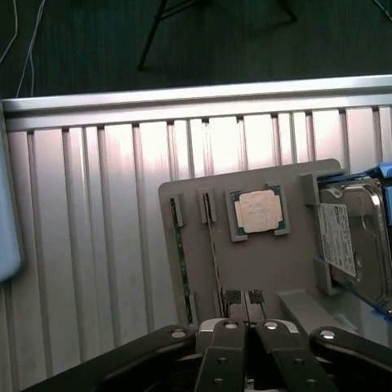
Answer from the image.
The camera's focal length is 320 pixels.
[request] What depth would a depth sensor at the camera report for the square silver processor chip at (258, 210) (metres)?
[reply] 0.34
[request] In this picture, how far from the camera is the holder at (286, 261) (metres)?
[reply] 0.35
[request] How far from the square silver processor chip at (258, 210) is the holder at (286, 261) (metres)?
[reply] 0.07
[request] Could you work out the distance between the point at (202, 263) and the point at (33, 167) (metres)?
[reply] 0.22
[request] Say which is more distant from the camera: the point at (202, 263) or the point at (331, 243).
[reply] point at (202, 263)
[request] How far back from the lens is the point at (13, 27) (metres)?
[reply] 1.26
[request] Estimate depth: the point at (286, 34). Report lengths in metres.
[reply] 1.19
